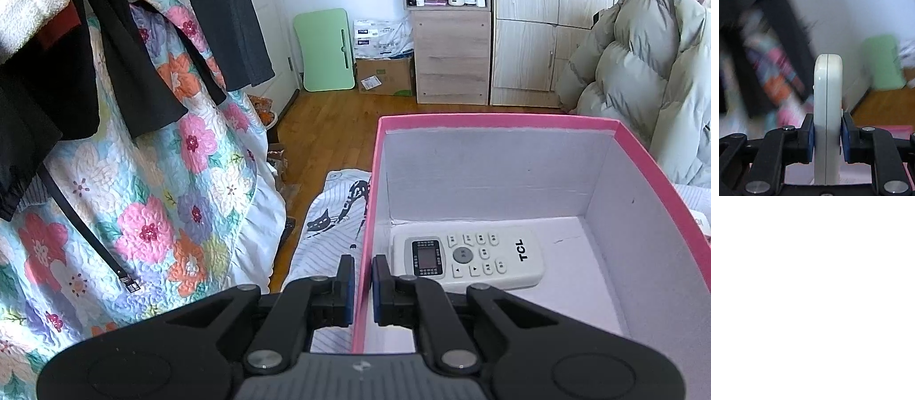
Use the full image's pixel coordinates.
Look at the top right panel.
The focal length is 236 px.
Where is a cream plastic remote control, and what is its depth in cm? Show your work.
Pixel: (827, 100)
Opposite edges: (813, 119), (841, 119)
Apparent span = 841 − 813 = 28 px
Real span ≈ 1.4 cm
Distance = focal length × real span / apparent span = 236 × 1.4 / 28 = 11.8 cm
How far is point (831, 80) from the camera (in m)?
0.117
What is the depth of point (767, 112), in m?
1.035
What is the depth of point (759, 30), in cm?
116.7
